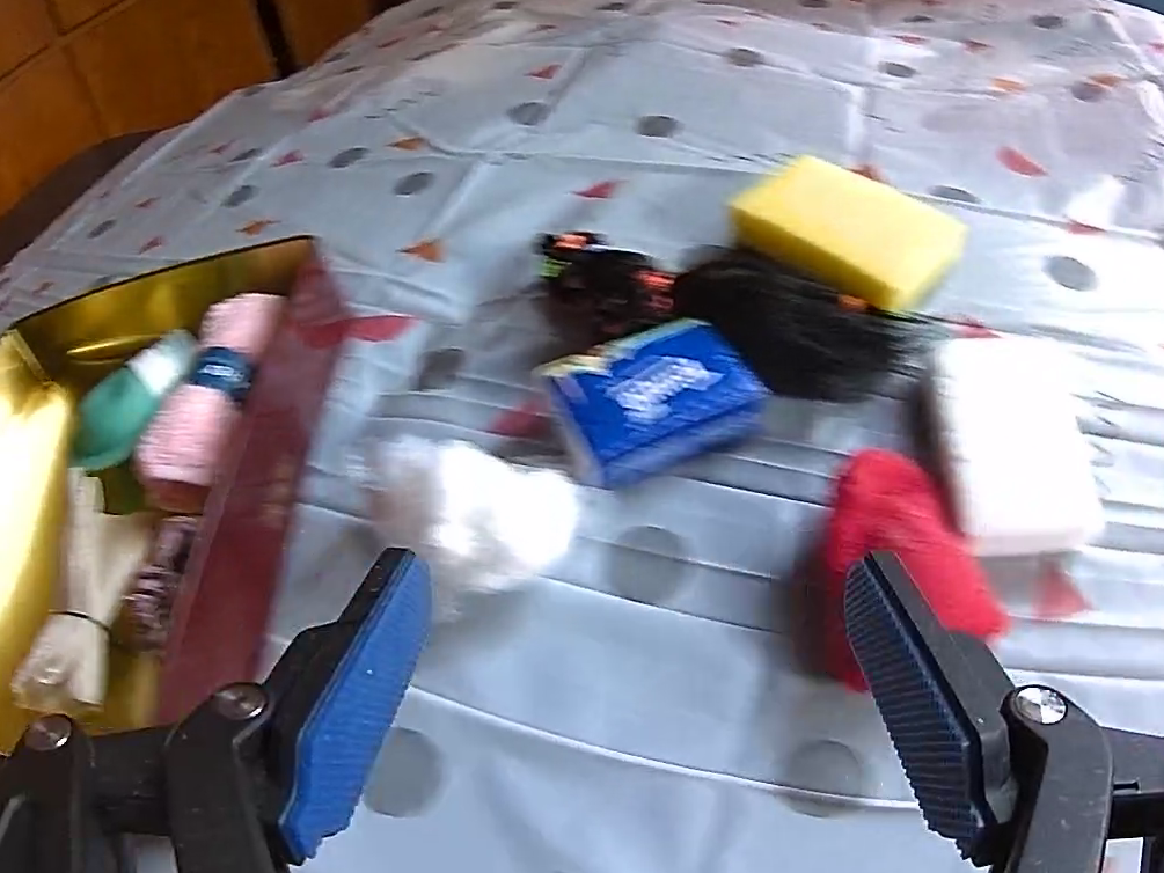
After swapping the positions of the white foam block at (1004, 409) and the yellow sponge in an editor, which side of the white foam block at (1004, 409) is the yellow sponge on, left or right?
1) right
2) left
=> 1
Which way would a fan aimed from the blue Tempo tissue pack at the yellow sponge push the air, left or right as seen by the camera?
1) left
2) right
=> 2
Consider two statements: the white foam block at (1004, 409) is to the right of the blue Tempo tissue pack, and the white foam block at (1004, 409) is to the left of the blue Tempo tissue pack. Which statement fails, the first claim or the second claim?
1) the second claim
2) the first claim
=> 1
